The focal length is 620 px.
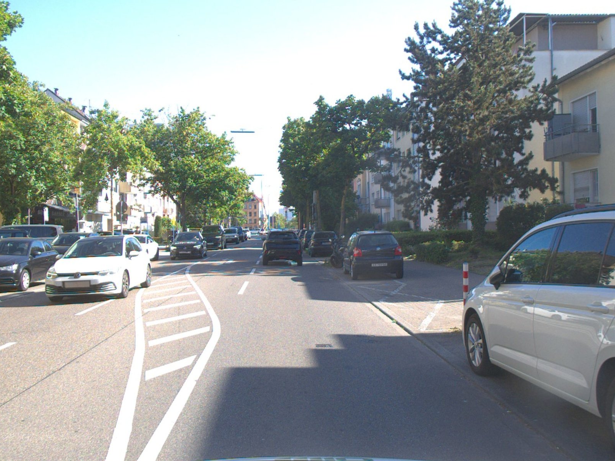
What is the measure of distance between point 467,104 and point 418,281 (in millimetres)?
8850

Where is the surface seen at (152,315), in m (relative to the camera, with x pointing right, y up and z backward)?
(-2.77, -1.45, -10.99)

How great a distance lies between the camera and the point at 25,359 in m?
7.51

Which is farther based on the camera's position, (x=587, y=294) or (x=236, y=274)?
(x=236, y=274)

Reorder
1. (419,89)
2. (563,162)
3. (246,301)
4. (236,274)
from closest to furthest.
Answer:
(246,301) → (236,274) → (419,89) → (563,162)

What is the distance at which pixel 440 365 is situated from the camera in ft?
23.6

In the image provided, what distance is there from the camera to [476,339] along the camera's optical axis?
22.7 ft

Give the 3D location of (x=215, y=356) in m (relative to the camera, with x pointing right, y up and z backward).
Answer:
(-1.13, -1.46, -7.55)

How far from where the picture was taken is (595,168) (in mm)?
27262

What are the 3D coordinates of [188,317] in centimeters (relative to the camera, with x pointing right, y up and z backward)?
(-211, -147, -1092)

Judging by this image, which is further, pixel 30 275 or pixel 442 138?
pixel 442 138

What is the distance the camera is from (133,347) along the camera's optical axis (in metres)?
8.07

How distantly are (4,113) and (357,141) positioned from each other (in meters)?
15.5

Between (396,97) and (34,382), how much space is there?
23.8 metres

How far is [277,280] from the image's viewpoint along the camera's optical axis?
18.9m

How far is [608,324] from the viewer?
4.23m

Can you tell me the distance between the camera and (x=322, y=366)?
23.5 ft

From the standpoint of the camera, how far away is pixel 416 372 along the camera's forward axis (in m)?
6.89

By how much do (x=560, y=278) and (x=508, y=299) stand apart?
873 mm

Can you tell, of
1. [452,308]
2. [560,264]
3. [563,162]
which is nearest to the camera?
[560,264]

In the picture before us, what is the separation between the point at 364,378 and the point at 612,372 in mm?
2743

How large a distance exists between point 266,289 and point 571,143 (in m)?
16.9

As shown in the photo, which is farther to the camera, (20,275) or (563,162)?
(563,162)
